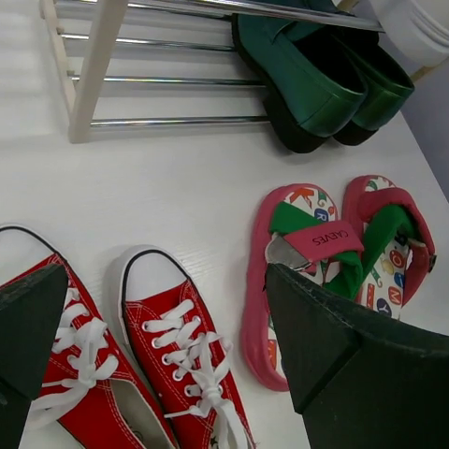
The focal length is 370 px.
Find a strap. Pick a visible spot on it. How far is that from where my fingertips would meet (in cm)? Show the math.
Where the fingertips would meet: pixel (165, 269), depth ≈ 14.9 cm
Strap: pixel (300, 228), depth ≈ 41.5 cm
Ahead = object depth - fingertip depth = 41.5 - 14.9 = 26.6 cm
Right of the fingertips ≈ 14.4 cm
Down from the fingertips ≈ -1.7 cm
Distance = sqrt(ahead^2 + right^2 + down^2) = sqrt(26.6^2 + 14.4^2 + (-1.7)^2) = 30.3 cm
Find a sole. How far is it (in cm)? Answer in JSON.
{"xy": [292, 135], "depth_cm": 46.9}
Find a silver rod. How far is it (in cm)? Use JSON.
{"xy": [161, 44], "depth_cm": 49.3}
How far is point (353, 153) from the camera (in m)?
0.58
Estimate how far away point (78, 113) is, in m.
0.36
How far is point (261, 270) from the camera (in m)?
0.41
